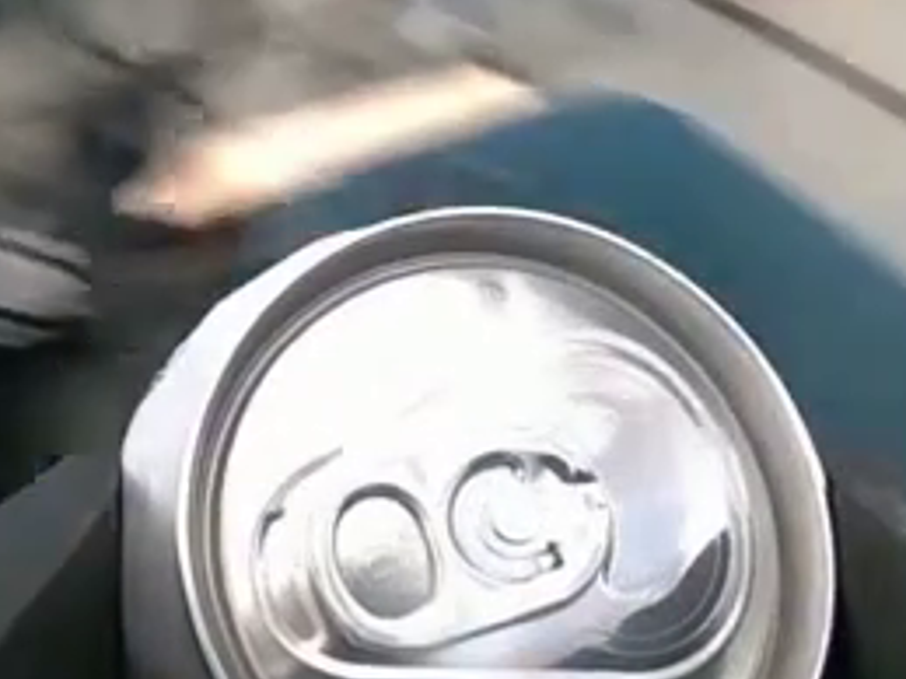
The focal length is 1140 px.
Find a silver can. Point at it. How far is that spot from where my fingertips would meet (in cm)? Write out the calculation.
Where the fingertips would meet: at (412, 500), depth ~ 10.9 cm
Silver can: at (477, 516), depth ~ 9.4 cm
Ahead = object depth - fingertip depth = 9.4 - 10.9 = -1.5 cm
Right of the fingertips ~ 0.4 cm
Down from the fingertips ~ -0.1 cm
Total distance = sqrt(ahead**2 + right**2 + down**2) = sqrt((-1.5)**2 + 0.4**2 + (-0.1)**2) = 1.6 cm
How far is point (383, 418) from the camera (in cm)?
9.7
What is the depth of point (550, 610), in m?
0.092
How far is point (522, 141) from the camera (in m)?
0.508
